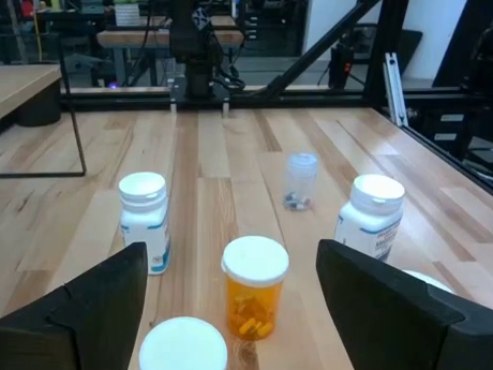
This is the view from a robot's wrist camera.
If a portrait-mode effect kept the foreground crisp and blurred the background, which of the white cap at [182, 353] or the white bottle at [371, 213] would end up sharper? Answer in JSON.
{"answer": "the white cap"}
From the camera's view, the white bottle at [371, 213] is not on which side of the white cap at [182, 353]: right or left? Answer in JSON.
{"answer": "left"}
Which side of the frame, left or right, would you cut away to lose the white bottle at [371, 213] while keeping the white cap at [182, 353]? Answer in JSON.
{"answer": "right"}
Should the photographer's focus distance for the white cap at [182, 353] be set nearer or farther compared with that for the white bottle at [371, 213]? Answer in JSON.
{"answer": "nearer"}
